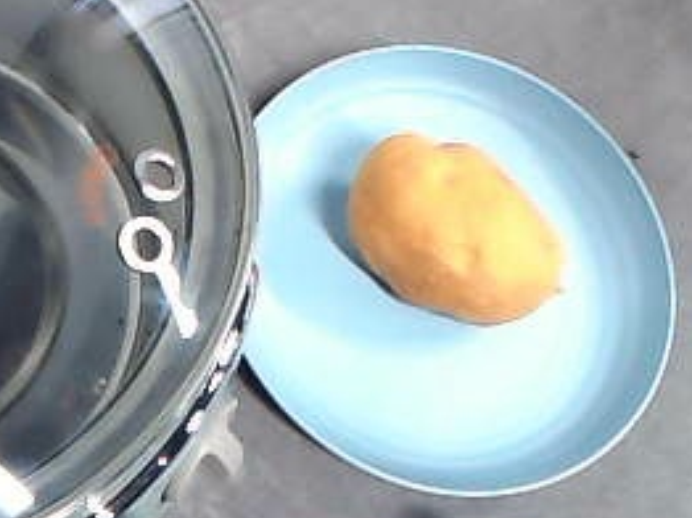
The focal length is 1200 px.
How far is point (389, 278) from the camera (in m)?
0.484
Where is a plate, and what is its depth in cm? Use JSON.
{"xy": [445, 405], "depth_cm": 49.1}
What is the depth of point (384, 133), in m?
0.530
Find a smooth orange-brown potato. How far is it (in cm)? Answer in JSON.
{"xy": [450, 233], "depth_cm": 46.1}
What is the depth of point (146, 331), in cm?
34.8
